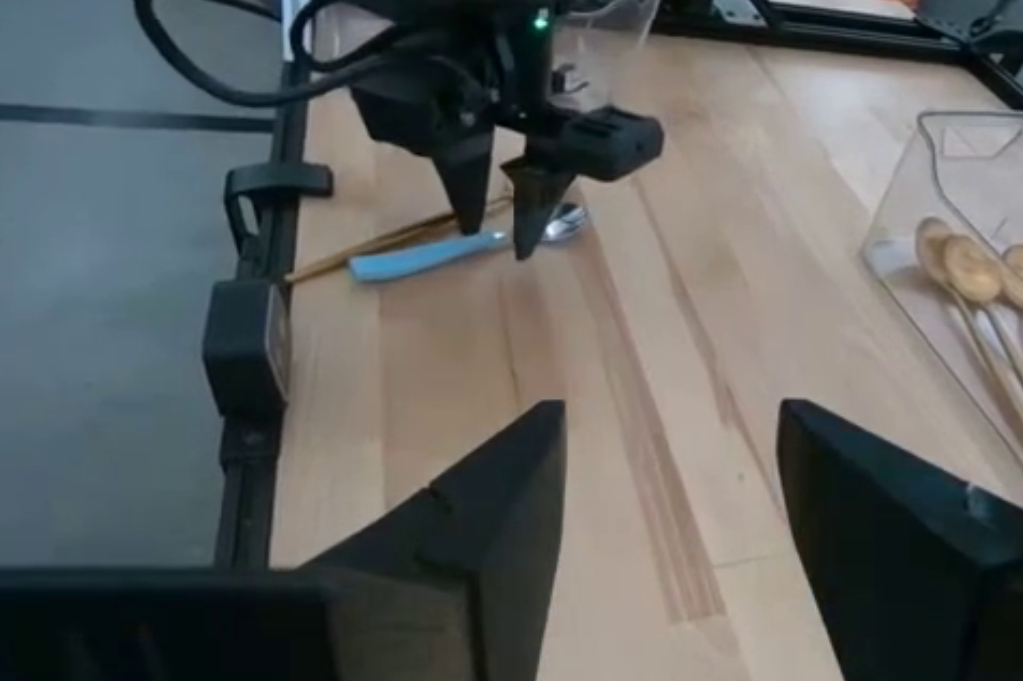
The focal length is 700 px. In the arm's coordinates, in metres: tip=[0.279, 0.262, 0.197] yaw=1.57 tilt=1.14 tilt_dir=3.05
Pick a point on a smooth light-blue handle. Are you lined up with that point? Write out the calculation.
Smooth light-blue handle: pixel (387, 267)
Going straight down, the gripper lands: below the image
Gap right in the image ≈ -0.098 m
Gap up in the image ≈ 0.227 m
Image right, in the arm's axes = (cos(yaw), sin(yaw)) = (cos(1.57), sin(1.57)) = (0.001, 1.000)
Image up, in the arm's axes = (-sin(yaw), cos(yaw)) = (-1.000, 0.001)
Move = gap right · image right + gap up · image up = -0.098 · (0.001, 1.000) + 0.227 · (-1.000, 0.001) = (-0.227, -0.098) m
Goal = tip + move = (0.279, 0.262) + (-0.227, -0.098) = (0.052, 0.164) m
Distance to move = √((-0.227)² + (-0.098)²) = 0.247 m
Lined up (within 0.02 m)? 0.247 ≥ 0.02, so no
